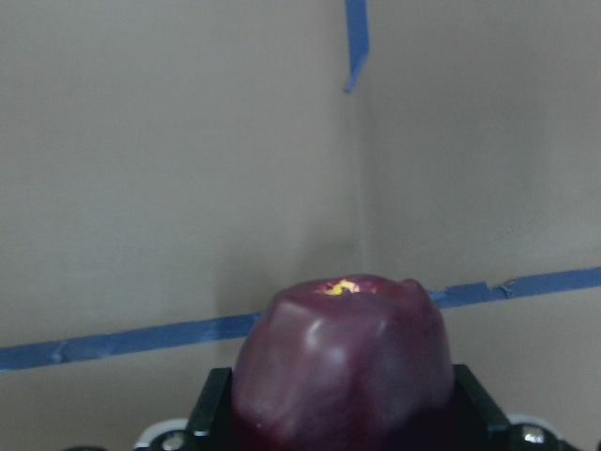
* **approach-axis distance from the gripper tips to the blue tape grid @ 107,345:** 2.4 cm.
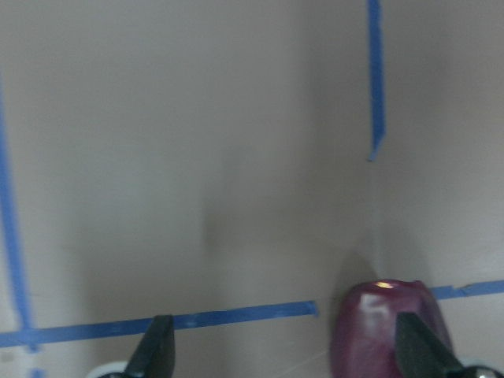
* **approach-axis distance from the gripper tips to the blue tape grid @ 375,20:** 10.6 cm.
